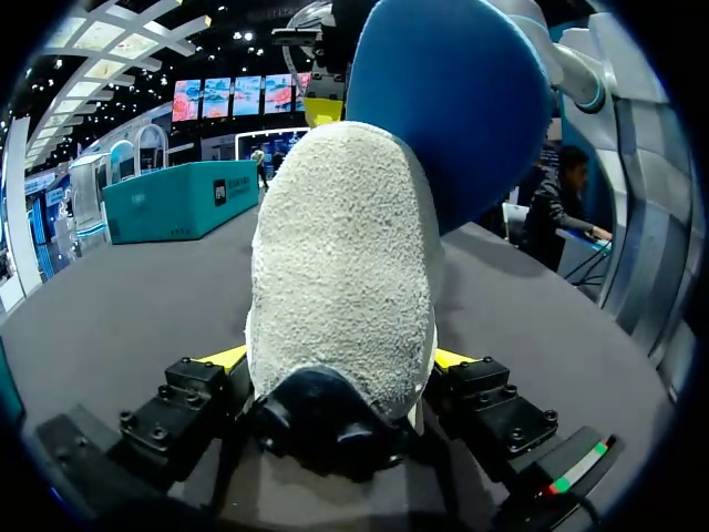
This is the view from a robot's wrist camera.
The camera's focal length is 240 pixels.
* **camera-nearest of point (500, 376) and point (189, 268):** Point (500, 376)
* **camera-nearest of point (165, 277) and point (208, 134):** Point (165, 277)
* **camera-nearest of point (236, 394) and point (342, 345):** Point (342, 345)
